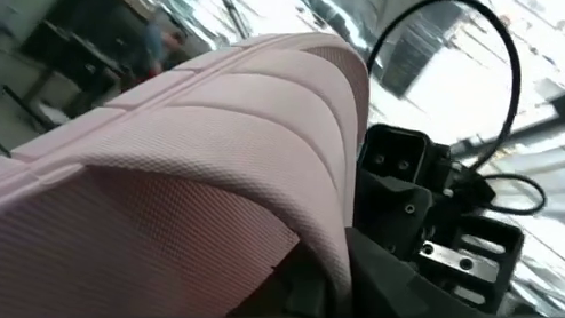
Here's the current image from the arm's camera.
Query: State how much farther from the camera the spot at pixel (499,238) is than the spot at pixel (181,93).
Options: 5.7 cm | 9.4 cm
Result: 9.4 cm
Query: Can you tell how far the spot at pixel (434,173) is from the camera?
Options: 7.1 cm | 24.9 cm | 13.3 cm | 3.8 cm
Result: 24.9 cm
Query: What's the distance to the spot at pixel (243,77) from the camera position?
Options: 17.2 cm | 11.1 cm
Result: 11.1 cm
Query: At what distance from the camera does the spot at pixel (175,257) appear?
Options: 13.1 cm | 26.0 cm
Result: 13.1 cm
